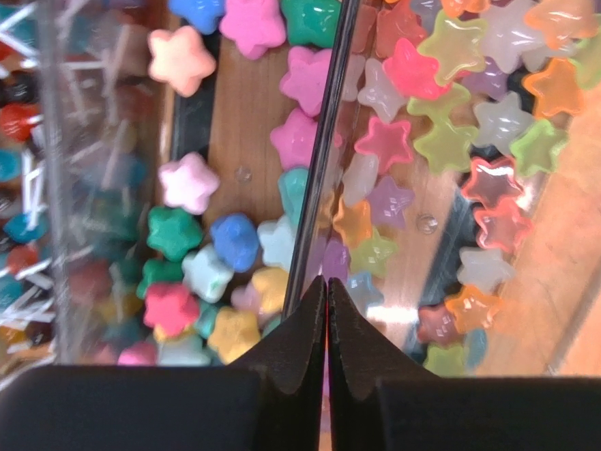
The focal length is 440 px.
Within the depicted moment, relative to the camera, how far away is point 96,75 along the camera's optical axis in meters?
0.156

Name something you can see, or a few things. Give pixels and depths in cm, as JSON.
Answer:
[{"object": "candies", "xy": [420, 74], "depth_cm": 13.9}]

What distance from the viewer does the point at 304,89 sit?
15.5 cm

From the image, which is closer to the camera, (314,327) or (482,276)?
(314,327)

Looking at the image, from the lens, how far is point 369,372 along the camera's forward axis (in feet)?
0.245

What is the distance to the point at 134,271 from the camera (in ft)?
0.663

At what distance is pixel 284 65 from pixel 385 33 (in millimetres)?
39

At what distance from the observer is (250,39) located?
154 mm

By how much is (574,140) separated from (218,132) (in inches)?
5.27

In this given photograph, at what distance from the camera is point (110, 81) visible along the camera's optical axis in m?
0.163

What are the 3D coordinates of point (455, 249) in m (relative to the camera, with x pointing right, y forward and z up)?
(0.062, 0.173, -0.010)

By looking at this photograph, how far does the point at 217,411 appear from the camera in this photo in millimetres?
32

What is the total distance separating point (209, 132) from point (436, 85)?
3.53 inches

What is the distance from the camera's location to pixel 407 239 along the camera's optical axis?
6.99 inches

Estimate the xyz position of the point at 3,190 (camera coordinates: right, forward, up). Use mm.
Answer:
(-136, 210, 16)

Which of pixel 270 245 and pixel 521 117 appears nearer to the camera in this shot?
pixel 521 117

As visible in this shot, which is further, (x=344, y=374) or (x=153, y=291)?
(x=153, y=291)
